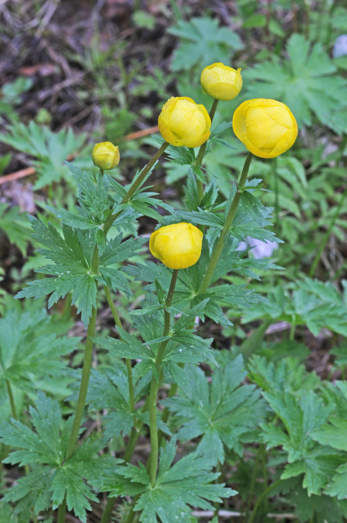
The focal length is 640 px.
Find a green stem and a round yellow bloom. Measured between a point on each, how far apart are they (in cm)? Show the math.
Green stem: pixel (156, 386), depth ≈ 37.9 cm
Round yellow bloom: pixel (265, 127), depth ≈ 32.4 cm
Difference in the image plane ≈ 15.3 cm
Depth difference = 37.9 - 32.4 = 5.5 cm
Total distance = √(difference in the image plane² + depth difference²) = √(15.3² + 5.5²) = 16.3 cm
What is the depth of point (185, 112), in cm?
32.5
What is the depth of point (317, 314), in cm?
54.0
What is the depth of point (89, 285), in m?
0.37
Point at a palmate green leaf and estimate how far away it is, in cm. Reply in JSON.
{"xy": [194, 283], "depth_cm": 39.7}
